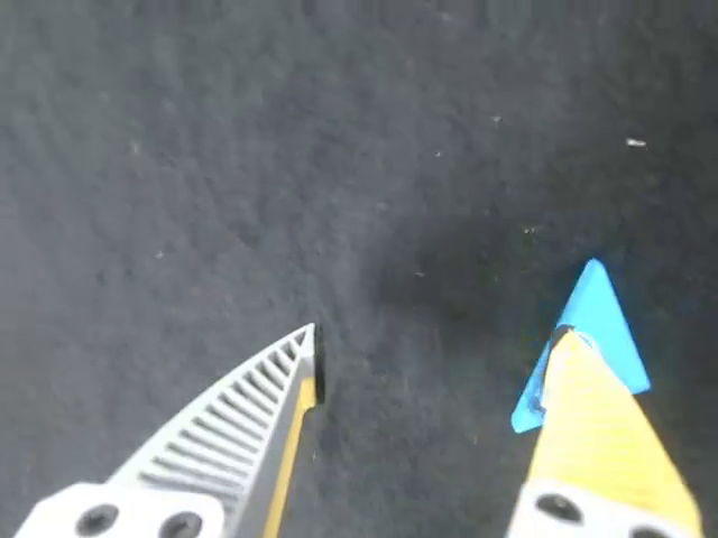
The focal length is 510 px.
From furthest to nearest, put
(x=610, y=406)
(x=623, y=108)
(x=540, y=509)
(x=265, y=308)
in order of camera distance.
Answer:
(x=265, y=308) → (x=623, y=108) → (x=610, y=406) → (x=540, y=509)

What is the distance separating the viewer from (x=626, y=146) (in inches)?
4.71

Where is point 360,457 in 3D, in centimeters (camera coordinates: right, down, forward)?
(0.4, 5.6, 14.6)

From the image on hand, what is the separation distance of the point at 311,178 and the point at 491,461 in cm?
9.0

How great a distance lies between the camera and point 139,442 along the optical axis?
0.160 m

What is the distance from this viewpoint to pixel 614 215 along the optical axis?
4.83 inches

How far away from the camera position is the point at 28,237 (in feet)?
0.500

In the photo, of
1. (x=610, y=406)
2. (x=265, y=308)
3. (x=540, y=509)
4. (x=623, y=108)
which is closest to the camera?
(x=540, y=509)

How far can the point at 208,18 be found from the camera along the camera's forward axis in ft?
0.430

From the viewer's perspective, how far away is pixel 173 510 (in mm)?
71

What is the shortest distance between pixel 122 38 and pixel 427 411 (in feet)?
0.423

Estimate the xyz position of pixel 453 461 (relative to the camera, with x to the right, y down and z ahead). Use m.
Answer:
(0.029, 0.055, 0.141)

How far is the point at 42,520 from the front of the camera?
69 millimetres

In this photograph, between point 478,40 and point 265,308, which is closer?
point 478,40

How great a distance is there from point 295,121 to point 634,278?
9.2 centimetres

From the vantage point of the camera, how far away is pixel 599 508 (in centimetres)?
7.1

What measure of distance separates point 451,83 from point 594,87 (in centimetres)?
3.2

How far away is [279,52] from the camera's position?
129 millimetres

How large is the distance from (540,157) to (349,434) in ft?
0.295

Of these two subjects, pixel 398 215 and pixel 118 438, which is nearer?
pixel 398 215

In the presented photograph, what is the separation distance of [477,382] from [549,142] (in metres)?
0.063

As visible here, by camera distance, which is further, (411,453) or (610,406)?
(411,453)

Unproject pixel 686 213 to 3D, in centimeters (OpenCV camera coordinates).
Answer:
(8.0, -1.1, 12.0)
